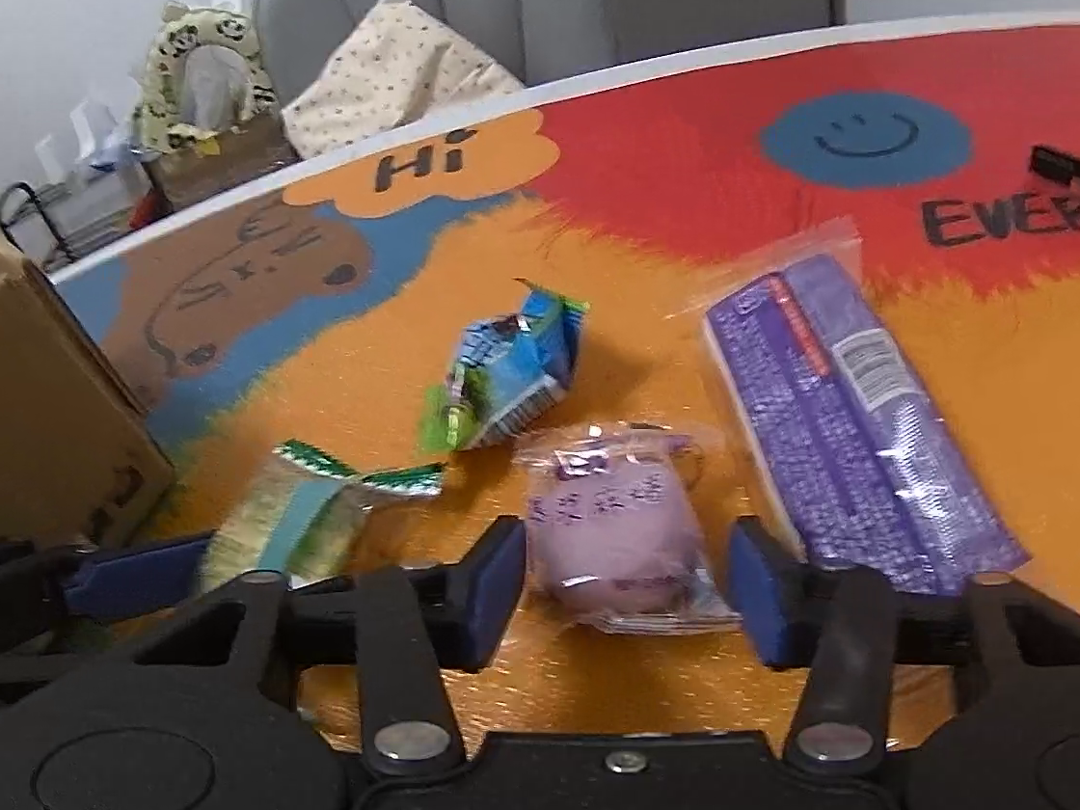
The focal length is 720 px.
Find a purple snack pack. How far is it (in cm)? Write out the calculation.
Location: (823, 472)
Opposite edges: (763, 474), (862, 428)
Size in pixels = √((862 - 763)² + (474 - 428)²) = 109 px
Actual size ≈ 2.5 cm
Depth = focal length · actual size / size in pixels = 720 · 2.5 / 109 = 16.5 cm
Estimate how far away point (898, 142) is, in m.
0.288
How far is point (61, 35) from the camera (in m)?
1.377
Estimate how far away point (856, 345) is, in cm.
16.8
